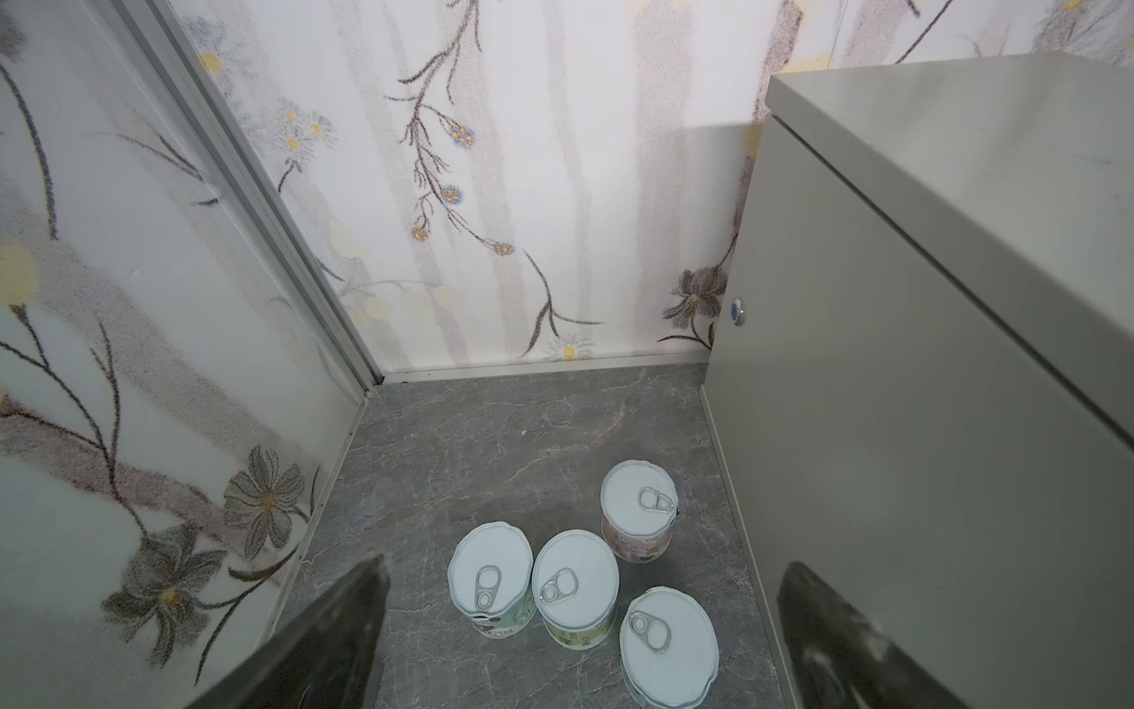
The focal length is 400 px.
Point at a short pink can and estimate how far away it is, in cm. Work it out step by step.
Position in the image: (639, 493)
Endpoints: (602, 511), (677, 511)
Size in the image = 677 - 602 = 75 px
Real size ≈ 7.1 cm
Depth = focal length × real size / size in the image = 400 × 7.1 / 75 = 37.9 cm
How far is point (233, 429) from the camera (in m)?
0.40
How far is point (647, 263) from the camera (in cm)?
52.8
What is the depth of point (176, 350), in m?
0.35
